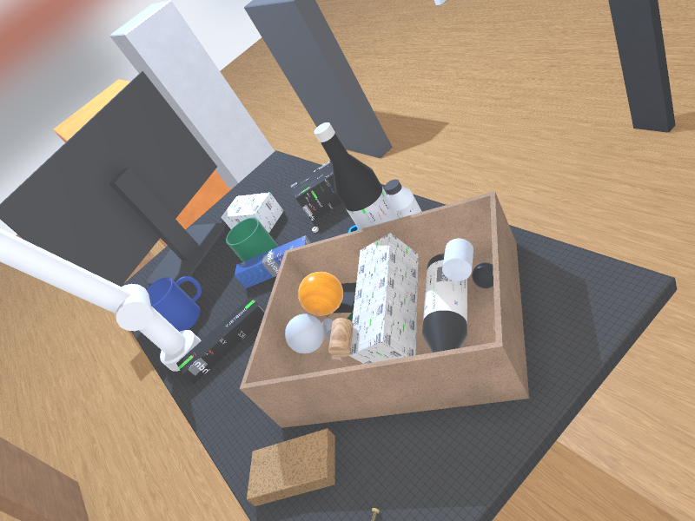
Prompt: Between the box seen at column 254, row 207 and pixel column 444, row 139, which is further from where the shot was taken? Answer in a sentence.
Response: Of pixel column 444, row 139 and the box seen at column 254, row 207, the camera is farther from pixel column 444, row 139.

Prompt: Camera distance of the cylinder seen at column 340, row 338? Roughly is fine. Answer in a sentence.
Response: The camera sees the cylinder seen at column 340, row 338 at a depth of 824 mm.

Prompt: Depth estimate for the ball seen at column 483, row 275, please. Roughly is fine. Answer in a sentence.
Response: The estimated depth of the ball seen at column 483, row 275 from the camera is 873 mm.

